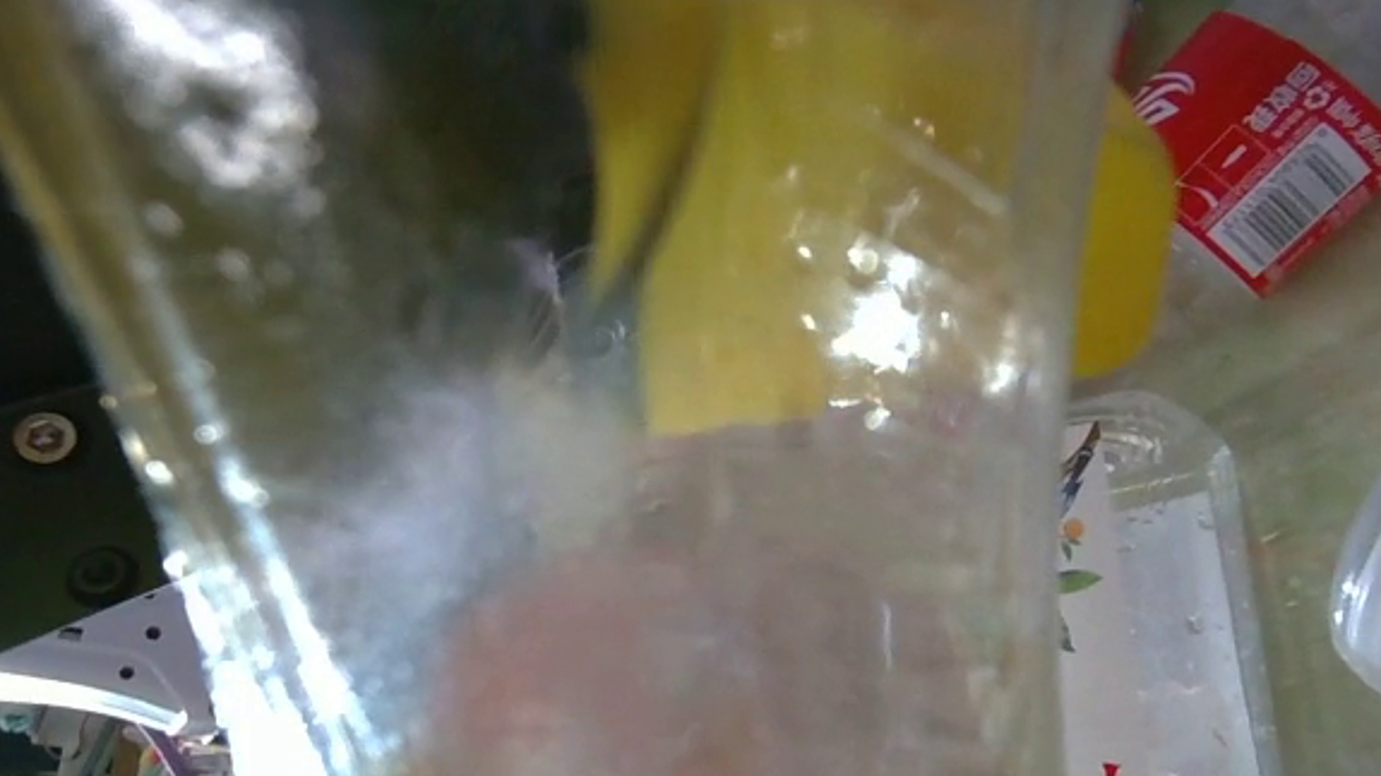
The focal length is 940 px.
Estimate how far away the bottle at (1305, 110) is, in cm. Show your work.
Actual size ≈ 6.0 cm
Edges: (1218, 13), (1380, 193)
Size in pixels = sqrt((1380 - 1218)^2 + (193 - 13)^2) = 242 px
Depth = focal length * actual size / size in pixels = 940 * 6.0 / 242 = 23.3 cm
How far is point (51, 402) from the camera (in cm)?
9.0
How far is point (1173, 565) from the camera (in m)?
0.26
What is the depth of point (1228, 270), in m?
0.24
